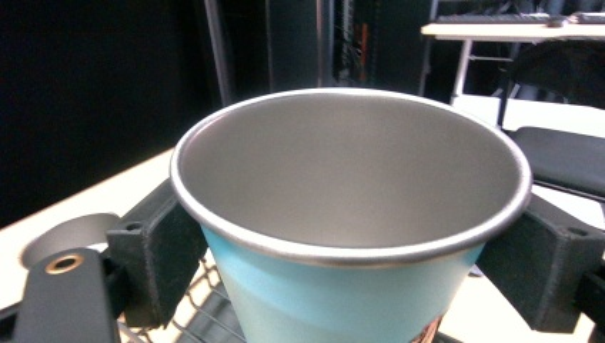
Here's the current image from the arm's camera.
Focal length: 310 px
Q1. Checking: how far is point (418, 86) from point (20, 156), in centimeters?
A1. About 157.2 cm

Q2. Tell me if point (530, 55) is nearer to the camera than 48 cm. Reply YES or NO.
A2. NO

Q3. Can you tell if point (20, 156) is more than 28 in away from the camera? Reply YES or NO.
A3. YES

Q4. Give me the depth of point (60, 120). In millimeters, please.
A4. About 1009 mm

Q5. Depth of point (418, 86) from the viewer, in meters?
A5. About 1.492 m

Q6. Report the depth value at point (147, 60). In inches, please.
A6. About 48.1 in

